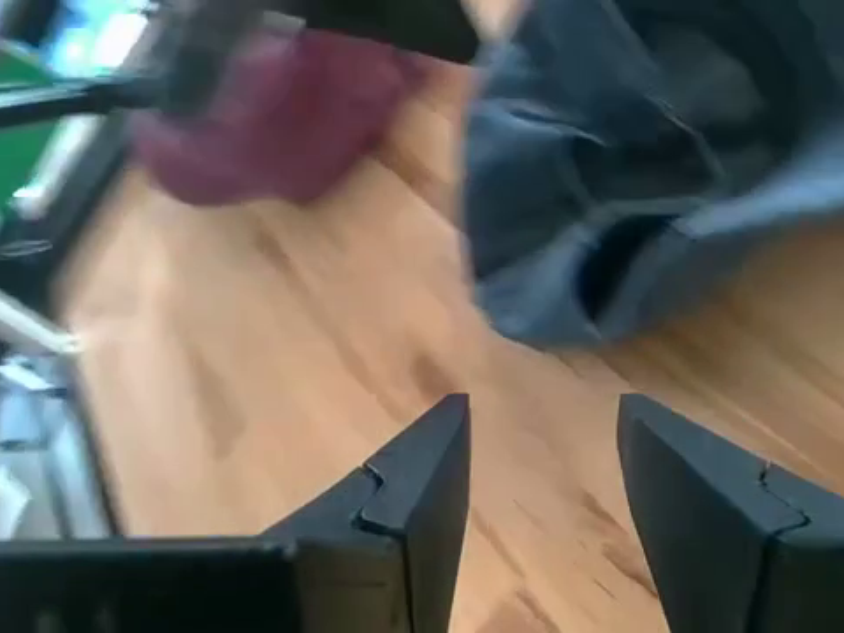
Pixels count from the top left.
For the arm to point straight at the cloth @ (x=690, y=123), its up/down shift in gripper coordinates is 5.0 cm up.
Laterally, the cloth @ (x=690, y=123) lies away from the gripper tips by 6.9 cm to the right.
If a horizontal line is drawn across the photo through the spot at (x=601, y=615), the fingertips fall above it.
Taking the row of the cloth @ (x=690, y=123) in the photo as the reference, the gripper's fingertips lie below it.
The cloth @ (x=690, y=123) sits 23.4 cm from the camera.
